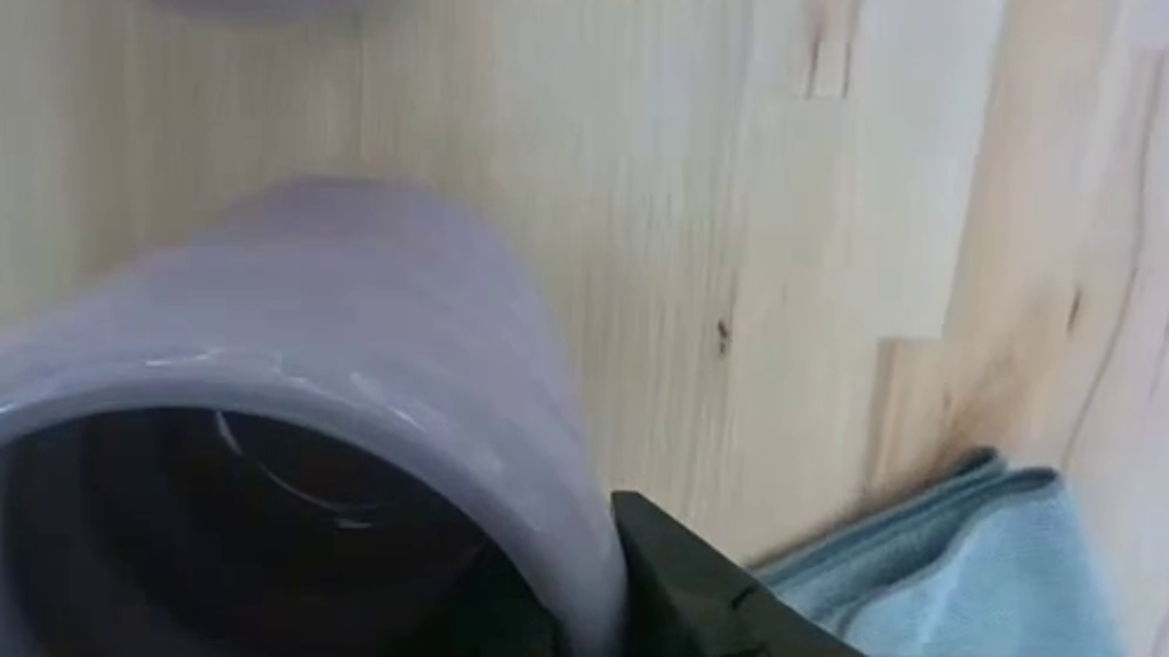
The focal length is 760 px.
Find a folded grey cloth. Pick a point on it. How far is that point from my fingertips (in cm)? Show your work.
Where the fingertips would meet: at (563, 522), depth ≈ 10.9 cm
Folded grey cloth: at (958, 571), depth ≈ 24.4 cm
Ahead = object depth - fingertip depth = 24.4 - 10.9 = 13.5 cm
Right of the fingertips ≈ 14.1 cm
Down from the fingertips ≈ 3.9 cm
Total distance = sqrt(ahead^2 + right^2 + down^2) = sqrt(13.5^2 + 14.1^2 + 3.9^2) = 19.9 cm
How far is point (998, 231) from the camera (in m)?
0.237
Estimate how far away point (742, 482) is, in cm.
25.2
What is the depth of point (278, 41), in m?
0.199
